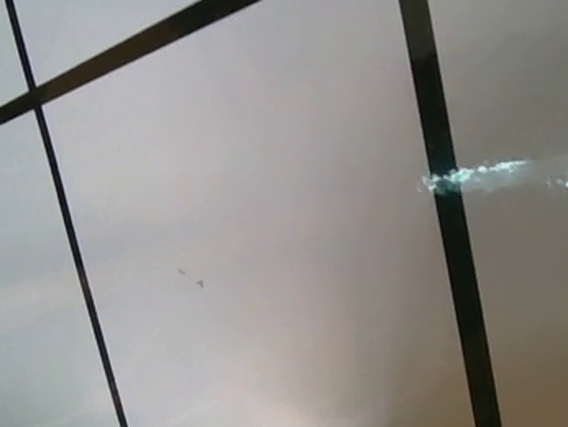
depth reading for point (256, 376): 112 mm.
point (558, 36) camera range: 64 mm.
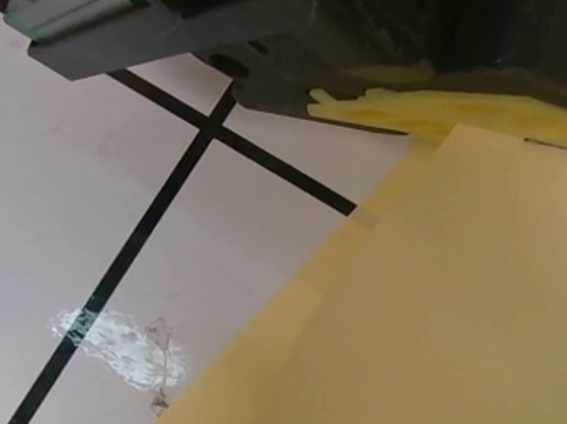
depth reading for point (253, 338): 153 mm.
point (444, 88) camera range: 79 mm.
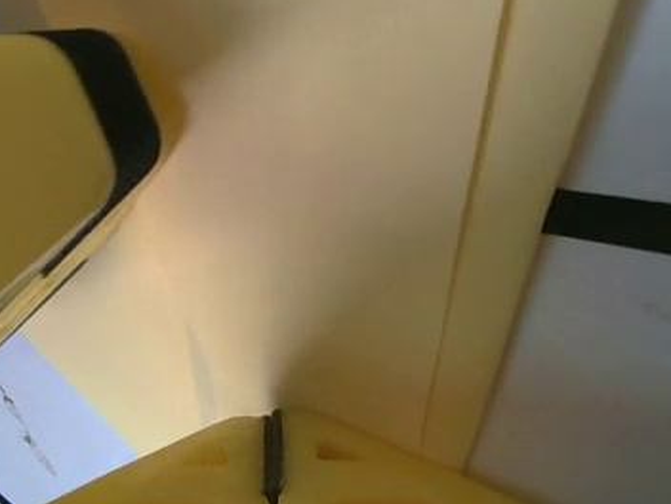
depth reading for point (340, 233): 79 mm.
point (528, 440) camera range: 73 mm.
